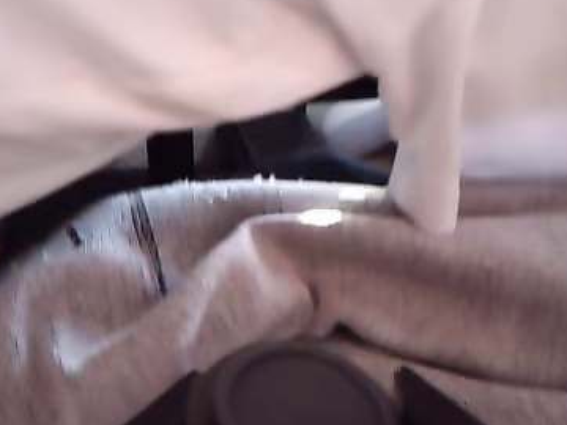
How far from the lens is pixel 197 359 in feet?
1.183

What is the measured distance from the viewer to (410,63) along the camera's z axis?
368 millimetres

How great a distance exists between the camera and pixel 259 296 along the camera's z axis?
39.1cm

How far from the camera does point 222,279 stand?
0.391 m

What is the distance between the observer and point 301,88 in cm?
36.7

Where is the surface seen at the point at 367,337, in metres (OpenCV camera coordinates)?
(0.049, 0.074, 0.418)

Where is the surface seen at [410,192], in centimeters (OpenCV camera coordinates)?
(7.4, -1.1, 41.5)

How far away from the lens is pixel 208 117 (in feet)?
1.168

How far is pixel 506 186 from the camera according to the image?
0.468m

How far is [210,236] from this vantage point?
0.432m

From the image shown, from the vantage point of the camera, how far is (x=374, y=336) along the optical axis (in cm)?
41.5

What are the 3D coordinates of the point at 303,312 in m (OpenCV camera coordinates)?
(0.011, 0.058, 0.409)
